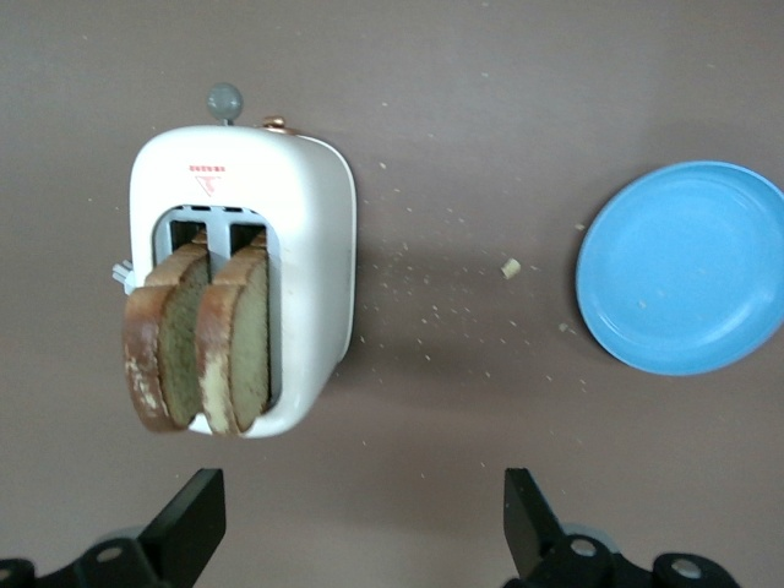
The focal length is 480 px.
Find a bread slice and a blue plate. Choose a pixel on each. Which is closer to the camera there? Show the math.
Bread slice: at (162, 306), depth: about 26.3 cm
Blue plate: at (681, 260), depth: about 44.4 cm
Compare the depths: 26.3 < 44.4
Closer to the camera: bread slice
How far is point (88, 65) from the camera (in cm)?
44.8
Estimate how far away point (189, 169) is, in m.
0.302
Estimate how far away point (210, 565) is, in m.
0.591
